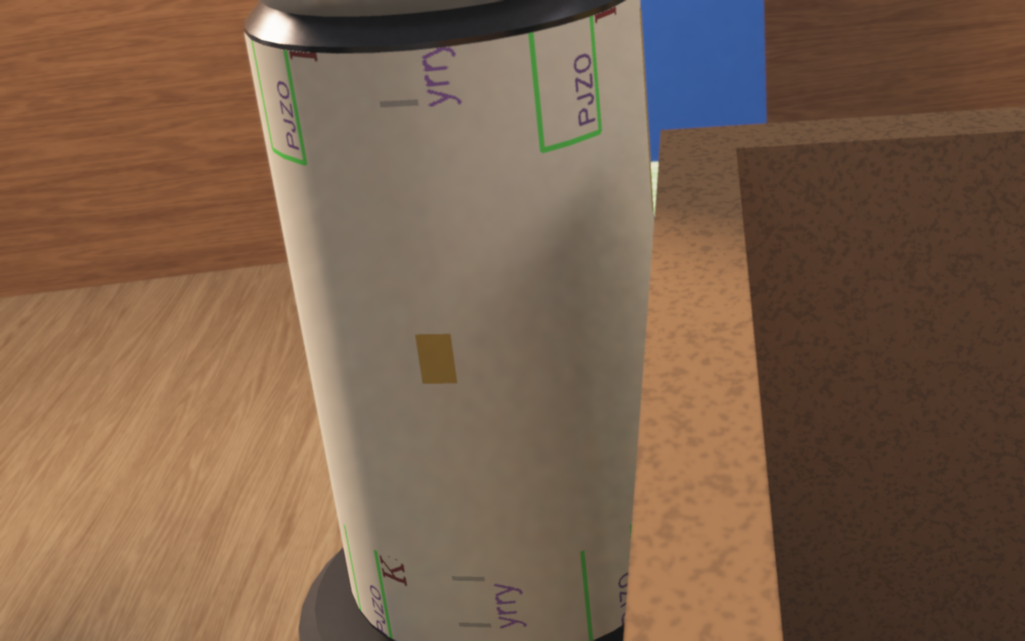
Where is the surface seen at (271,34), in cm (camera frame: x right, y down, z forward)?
(-3.7, -4.4, 20.1)

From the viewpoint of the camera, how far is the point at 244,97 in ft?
8.40

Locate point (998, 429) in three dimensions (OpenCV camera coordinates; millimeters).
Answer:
(75, 17, 201)

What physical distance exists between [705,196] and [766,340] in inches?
1.48

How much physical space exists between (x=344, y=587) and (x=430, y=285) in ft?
0.30

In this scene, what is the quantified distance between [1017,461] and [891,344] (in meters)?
0.03

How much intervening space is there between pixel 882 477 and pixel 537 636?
0.07 meters

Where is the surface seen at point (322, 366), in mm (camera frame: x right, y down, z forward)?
(-33, 8, 227)

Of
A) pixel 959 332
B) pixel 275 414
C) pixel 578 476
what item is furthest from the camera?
pixel 275 414

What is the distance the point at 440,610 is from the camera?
23.4cm

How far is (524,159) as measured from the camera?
19.8 cm

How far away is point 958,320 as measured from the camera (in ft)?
0.64

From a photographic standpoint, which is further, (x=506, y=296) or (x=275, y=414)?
(x=275, y=414)

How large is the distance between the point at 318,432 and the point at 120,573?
40.3 cm

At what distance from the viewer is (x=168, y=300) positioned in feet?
8.49

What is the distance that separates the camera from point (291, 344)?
2.35m

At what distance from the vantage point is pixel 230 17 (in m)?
2.49

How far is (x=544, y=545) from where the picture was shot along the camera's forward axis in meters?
0.23

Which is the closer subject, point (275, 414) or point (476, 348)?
point (476, 348)

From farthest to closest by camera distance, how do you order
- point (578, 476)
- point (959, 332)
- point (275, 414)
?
point (275, 414) → point (578, 476) → point (959, 332)

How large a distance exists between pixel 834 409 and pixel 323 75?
0.09 metres

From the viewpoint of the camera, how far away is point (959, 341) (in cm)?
19.6
